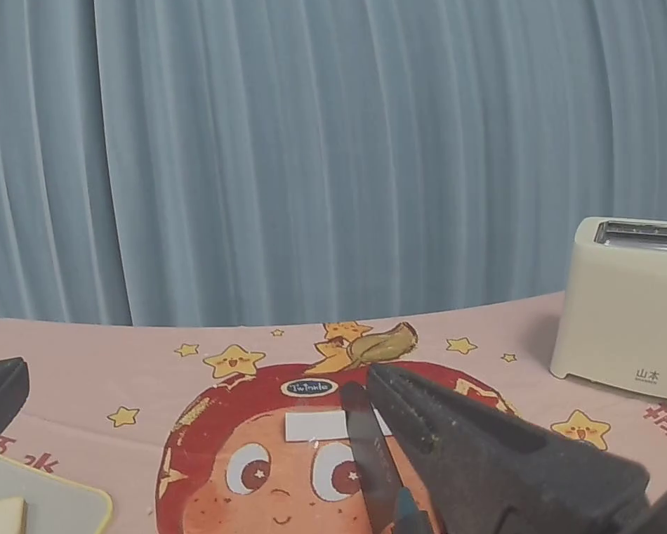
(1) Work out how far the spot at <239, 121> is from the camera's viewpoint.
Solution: 91.4 centimetres
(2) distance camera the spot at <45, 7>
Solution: 69.4 centimetres
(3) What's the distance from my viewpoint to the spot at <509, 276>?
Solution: 118.6 centimetres
